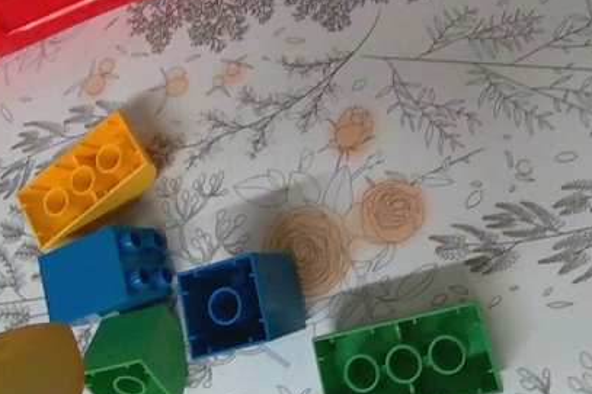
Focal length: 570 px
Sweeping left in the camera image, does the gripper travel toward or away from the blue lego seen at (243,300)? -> toward
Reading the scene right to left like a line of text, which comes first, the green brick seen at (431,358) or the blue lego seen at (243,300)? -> the green brick
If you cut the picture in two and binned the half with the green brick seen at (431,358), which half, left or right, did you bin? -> right
